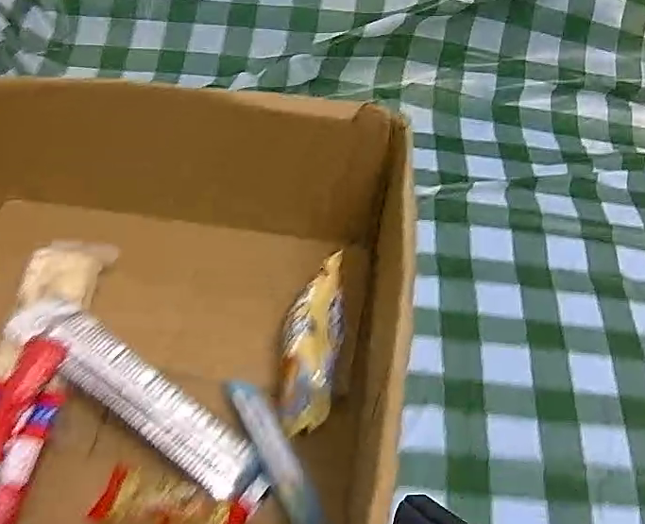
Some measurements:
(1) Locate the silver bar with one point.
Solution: (151, 409)
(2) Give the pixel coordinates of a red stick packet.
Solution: (24, 418)
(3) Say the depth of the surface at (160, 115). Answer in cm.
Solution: 42.4 centimeters
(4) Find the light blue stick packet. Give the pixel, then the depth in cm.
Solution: (274, 451), 33.2 centimeters
